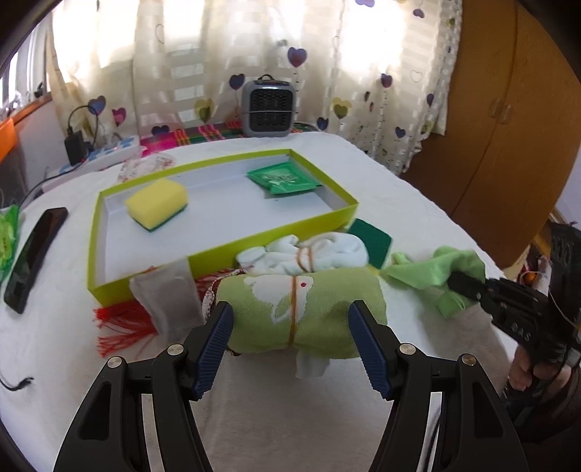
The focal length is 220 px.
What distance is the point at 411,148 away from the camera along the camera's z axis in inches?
31.60

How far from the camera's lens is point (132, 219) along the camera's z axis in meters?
0.214

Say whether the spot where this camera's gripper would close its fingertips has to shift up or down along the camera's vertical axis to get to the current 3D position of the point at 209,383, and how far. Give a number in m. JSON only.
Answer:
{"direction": "down", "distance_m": 0.019}

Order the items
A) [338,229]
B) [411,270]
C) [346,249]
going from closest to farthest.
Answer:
[346,249] < [411,270] < [338,229]

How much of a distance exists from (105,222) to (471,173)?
1.149 meters

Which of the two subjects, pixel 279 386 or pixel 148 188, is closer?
pixel 279 386

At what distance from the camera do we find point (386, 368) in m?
0.065

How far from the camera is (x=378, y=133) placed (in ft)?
2.751

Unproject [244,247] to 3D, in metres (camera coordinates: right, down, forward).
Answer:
(-0.037, 0.000, 0.181)

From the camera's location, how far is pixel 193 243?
20.4 cm

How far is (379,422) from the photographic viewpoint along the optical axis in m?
0.118

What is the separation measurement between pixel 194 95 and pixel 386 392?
0.602m

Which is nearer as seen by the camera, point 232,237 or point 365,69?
point 232,237

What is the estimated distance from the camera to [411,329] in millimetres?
177

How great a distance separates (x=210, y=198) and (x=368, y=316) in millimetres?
227

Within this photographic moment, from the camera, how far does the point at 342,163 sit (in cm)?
39.5

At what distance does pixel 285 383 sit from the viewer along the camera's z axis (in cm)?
13.7

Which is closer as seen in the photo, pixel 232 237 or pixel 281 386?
pixel 281 386

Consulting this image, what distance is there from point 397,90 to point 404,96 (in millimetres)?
34

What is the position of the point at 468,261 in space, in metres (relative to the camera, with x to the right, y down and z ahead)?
(0.167, 0.014, 0.160)

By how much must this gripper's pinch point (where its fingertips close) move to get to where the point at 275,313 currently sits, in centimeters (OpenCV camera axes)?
(-0.8, 0.0, -1.5)

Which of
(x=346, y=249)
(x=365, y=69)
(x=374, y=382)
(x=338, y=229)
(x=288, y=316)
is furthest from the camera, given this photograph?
(x=365, y=69)

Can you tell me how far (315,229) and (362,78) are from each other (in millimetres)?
666

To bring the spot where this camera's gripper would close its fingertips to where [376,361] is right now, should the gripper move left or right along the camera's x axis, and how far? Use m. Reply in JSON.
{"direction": "right", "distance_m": 0.033}

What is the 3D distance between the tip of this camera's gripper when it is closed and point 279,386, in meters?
0.063

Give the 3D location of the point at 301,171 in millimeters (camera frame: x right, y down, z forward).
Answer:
(17, -105, 302)

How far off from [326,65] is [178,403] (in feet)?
2.242
